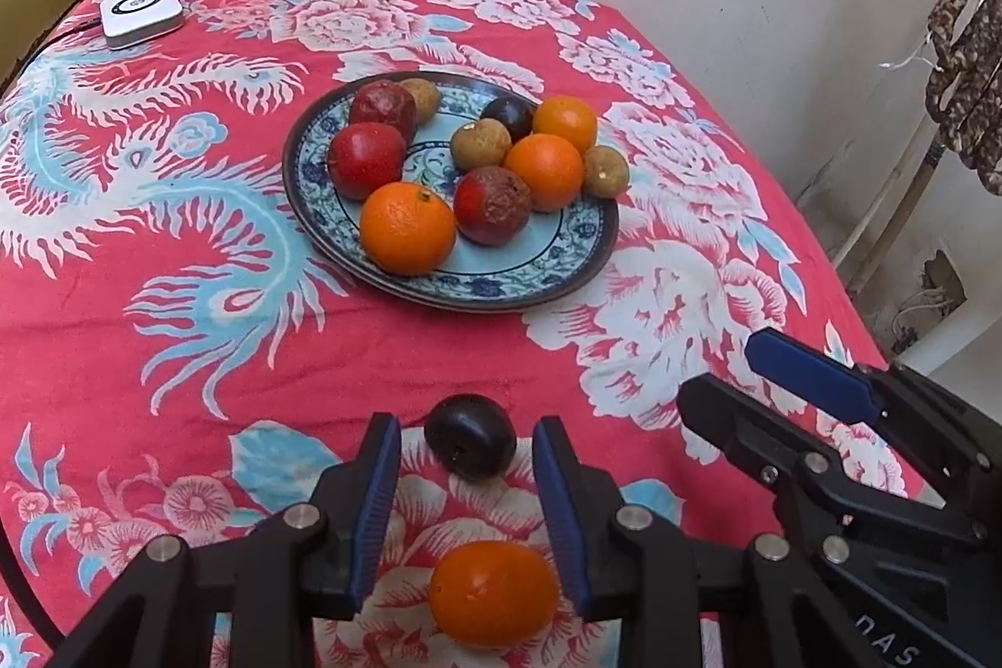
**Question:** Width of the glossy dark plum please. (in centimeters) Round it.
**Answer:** 3 cm

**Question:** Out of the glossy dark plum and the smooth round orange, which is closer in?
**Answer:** The smooth round orange

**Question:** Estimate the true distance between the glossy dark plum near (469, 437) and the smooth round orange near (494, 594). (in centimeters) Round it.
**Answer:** 4 cm

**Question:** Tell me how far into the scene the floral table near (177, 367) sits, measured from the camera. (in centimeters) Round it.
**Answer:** 13 cm

